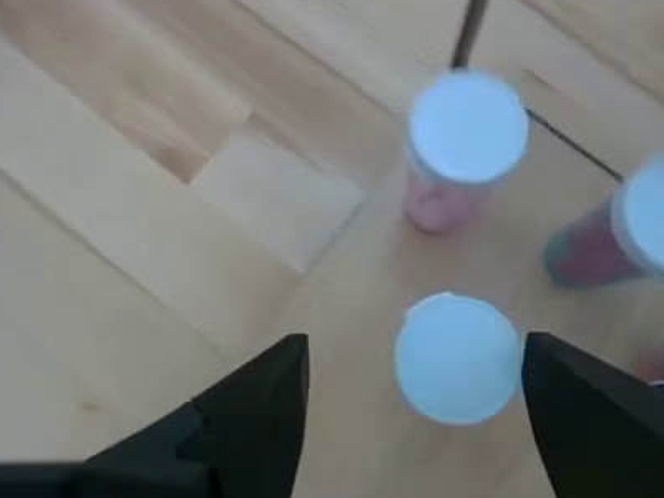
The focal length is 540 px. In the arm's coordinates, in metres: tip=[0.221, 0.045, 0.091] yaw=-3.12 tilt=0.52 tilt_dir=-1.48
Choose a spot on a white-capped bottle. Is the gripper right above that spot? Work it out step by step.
White-capped bottle: pixel (457, 359)
Where the gripper would land: (422, 356)
Offset right in the image ≈ 0.007 m
Offset up in the image ≈ -0.001 m
Image right, in the arm's axes = (cos(yaw), sin(yaw)) = (cos(-3.12), sin(-3.12)) = (-1.000, -0.022)
Image up, in the arm's axes = (-sin(yaw), cos(yaw)) = (0.022, -1.000)
Move = offset right · image right + offset up · image up = 0.007 · (-1.000, -0.022) + (-0.001) · (0.022, -1.000) = (-0.007, 0.001) m
New position = tip + move = (0.221, 0.045) + (-0.007, 0.001) = (0.214, 0.046) m
Distance to move = √((-0.007)² + 0.001²) = 0.007 m
Lined up (within 0.02 m)? 0.007 < 0.02, so yes
